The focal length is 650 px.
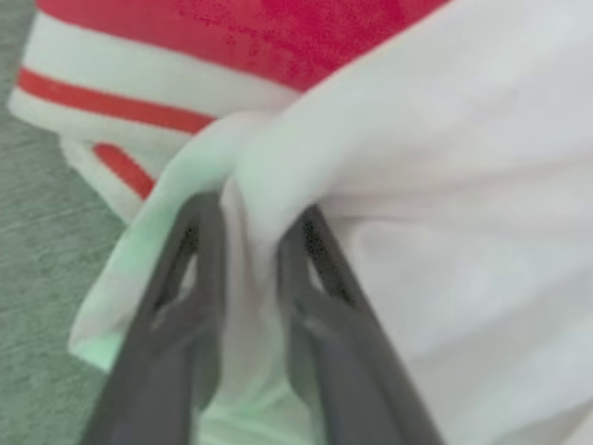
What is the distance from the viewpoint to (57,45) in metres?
0.103

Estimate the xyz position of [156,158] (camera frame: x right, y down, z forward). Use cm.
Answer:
(-2.3, -1.1, 10.8)

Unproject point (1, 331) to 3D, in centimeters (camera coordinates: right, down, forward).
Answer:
(-5.2, 1.9, 11.7)

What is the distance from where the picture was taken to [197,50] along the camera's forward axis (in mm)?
106

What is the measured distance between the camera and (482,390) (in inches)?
4.58

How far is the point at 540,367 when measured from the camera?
118 mm

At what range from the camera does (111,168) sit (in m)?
0.108

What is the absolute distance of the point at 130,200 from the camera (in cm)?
10.9

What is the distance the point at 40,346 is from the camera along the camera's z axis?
11.8 centimetres

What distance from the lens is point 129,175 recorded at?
10.8 cm

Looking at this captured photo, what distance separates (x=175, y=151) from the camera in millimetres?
108
